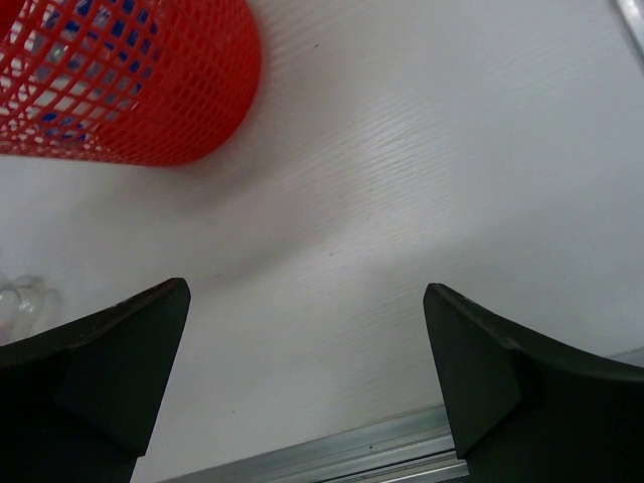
Is point (x=294, y=44) less than 690 millimeters from the camera? (yes/no)
Answer: yes
Depth reading at point (x=146, y=260), in millimetres? No need to be exact.
Answer: 366 millimeters
Depth reading at point (x=197, y=397), in millimetres? No need to be exact.
Answer: 352 millimeters
Looking at this photo, what's the depth of point (x=273, y=468), in millimetres? No need to be exact.
Answer: 333 millimeters
Which one is more distant from the lens: point (x=7, y=212) or point (x=305, y=183)?
Answer: point (x=7, y=212)
Find the distance between point (x=506, y=227) and the camera. [millimetres] No need to be exact.
Answer: 281 millimeters
